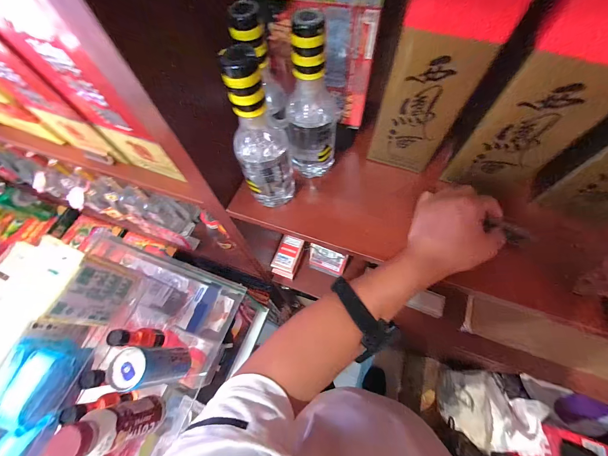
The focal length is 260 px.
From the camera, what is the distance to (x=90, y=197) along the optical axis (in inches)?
30.83

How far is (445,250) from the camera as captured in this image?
29.6 centimetres

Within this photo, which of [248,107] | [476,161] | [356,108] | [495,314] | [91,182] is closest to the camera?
[248,107]

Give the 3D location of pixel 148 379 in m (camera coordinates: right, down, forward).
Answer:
(-0.221, 0.214, 0.365)

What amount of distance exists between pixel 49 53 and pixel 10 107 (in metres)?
0.274

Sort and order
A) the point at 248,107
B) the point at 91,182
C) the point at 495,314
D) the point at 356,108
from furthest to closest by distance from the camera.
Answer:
the point at 91,182 > the point at 495,314 > the point at 356,108 > the point at 248,107

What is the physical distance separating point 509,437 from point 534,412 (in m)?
0.098

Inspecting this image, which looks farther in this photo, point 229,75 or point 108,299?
point 108,299

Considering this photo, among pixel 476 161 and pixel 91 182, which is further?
pixel 91 182

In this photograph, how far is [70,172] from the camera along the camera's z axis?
2.275ft

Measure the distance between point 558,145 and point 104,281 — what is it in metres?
0.621

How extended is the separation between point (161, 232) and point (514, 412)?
1131 mm

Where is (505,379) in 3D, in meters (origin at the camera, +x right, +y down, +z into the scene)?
(0.636, 0.477, 0.812)

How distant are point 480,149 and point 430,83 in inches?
4.35

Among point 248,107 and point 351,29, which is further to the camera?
point 351,29

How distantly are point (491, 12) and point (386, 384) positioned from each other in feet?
4.397

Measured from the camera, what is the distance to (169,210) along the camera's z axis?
0.789m

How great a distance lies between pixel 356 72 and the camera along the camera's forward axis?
329 mm

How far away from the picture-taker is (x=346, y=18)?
11.08 inches

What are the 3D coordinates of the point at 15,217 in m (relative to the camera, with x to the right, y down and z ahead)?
(-1.034, -0.036, 0.922)

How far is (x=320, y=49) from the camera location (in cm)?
25.4

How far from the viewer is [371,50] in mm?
302

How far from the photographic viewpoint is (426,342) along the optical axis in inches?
43.48
